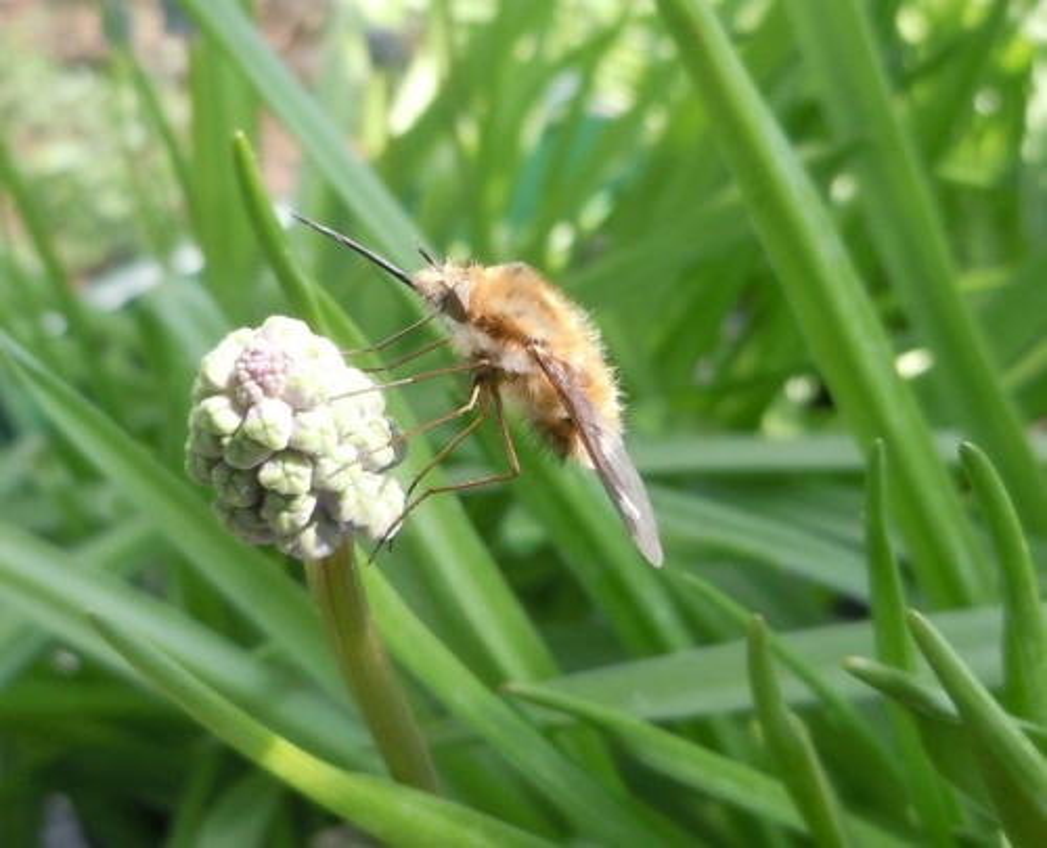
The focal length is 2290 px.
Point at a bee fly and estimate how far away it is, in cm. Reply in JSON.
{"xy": [530, 369], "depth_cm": 9.6}
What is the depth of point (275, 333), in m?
0.08
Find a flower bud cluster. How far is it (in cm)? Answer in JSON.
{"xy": [292, 440], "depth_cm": 7.9}
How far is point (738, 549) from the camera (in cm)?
12.4
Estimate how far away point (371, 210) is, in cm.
11.6
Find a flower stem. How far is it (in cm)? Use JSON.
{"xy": [369, 668], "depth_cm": 9.0}
